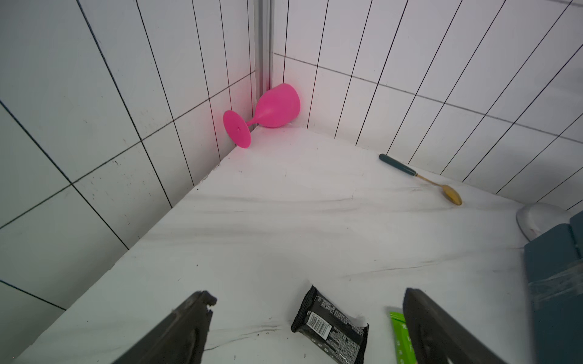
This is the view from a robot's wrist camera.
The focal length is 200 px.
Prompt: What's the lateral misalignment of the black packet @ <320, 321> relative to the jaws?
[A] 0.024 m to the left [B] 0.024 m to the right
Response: B

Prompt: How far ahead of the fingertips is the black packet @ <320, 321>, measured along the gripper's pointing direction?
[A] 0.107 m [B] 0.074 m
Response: B

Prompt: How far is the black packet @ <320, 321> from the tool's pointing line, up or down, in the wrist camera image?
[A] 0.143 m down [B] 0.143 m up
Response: A

